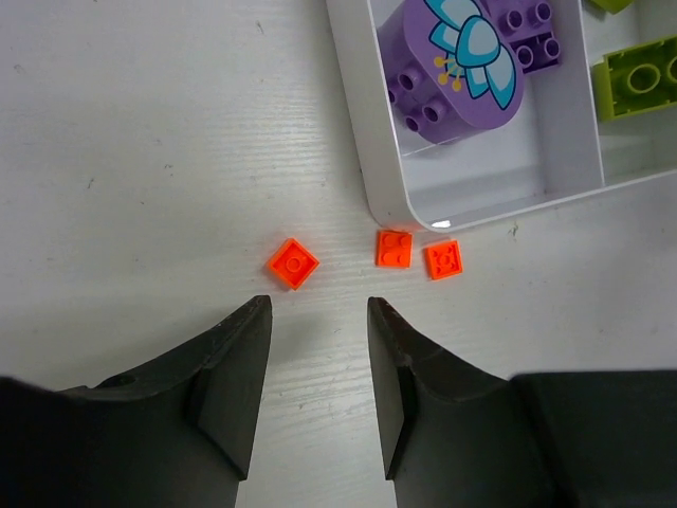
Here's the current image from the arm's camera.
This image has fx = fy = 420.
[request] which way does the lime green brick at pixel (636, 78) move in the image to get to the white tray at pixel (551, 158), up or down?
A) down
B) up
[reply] A) down
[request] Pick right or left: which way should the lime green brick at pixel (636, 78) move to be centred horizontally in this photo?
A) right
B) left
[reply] B) left
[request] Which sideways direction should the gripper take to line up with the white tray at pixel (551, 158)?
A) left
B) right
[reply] B) right
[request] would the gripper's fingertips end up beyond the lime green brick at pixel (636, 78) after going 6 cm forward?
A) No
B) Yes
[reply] A) No
